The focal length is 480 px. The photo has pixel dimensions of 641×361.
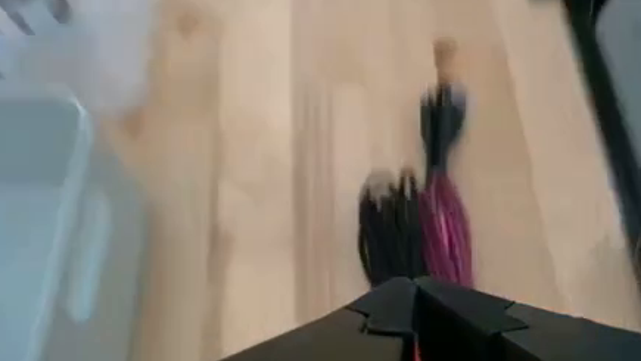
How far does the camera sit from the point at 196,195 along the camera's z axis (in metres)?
0.288

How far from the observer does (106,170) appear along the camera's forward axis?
9.34 inches

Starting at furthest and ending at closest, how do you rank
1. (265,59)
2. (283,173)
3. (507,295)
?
(265,59)
(283,173)
(507,295)

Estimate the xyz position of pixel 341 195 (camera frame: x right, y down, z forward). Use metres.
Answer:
(0.013, 0.009, 0.280)

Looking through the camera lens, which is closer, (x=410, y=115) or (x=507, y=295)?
(x=507, y=295)

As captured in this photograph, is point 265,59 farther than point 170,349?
Yes

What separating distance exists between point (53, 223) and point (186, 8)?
0.562 ft

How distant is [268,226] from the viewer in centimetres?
27.5

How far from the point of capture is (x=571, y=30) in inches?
12.59

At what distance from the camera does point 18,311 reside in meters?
0.264

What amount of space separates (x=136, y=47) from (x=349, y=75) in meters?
0.147

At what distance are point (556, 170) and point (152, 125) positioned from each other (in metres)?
0.250

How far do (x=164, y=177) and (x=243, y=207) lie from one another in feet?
0.175

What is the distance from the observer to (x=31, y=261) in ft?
0.908

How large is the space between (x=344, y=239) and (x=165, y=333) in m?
0.107

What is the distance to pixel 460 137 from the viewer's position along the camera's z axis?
0.950ft

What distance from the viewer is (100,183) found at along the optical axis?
230 millimetres

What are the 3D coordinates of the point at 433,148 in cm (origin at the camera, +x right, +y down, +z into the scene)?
(6.8, -1.9, 28.1)

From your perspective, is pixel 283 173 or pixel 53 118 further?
pixel 283 173

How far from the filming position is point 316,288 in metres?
0.256

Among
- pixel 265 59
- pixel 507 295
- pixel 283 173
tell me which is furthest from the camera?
pixel 265 59

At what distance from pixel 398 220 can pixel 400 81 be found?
0.337 ft

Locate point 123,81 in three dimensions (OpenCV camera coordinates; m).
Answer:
(-0.128, -0.064, 0.329)
